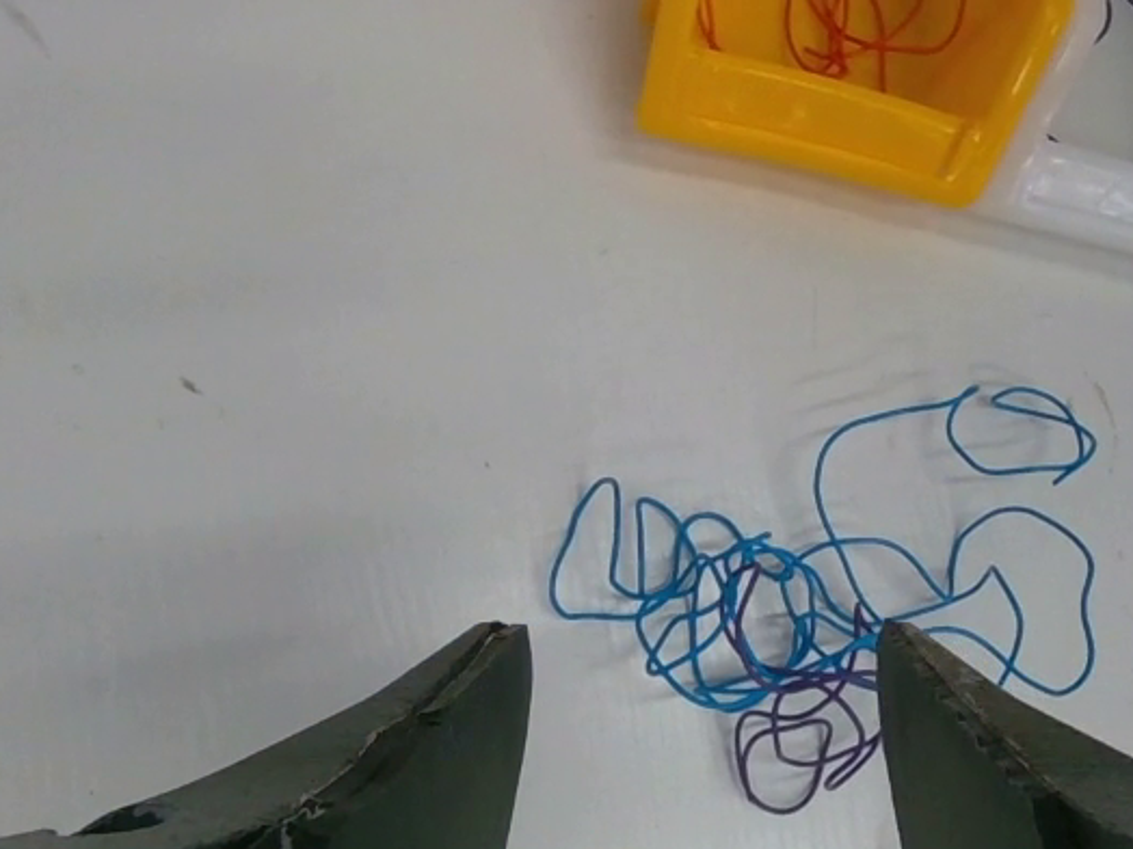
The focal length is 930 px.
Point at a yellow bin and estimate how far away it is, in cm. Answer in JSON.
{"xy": [950, 55], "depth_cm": 33.4}
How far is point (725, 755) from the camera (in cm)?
31.0
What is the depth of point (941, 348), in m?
0.346
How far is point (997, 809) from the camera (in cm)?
8.6
